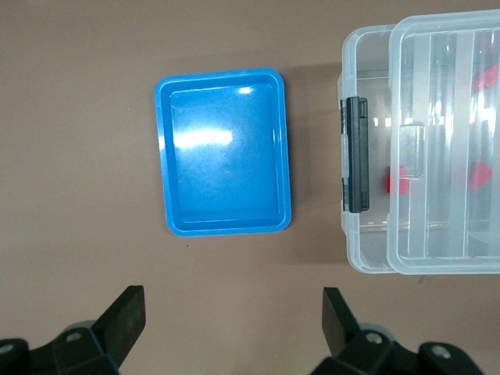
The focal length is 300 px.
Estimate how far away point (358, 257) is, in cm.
49.5
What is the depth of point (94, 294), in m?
0.707
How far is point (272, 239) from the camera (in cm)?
66.8
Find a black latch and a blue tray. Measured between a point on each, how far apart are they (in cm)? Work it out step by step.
Black latch: at (355, 107), depth ≈ 45.7 cm
Blue tray: at (223, 120), depth ≈ 64.0 cm
Gap across the image ≈ 21.9 cm
Depth gap = 64.0 - 45.7 = 18.3 cm
Straight-line distance = sqrt(gap across the image^2 + depth gap^2) = sqrt(21.9^2 + 18.3^2) = 28.5 cm
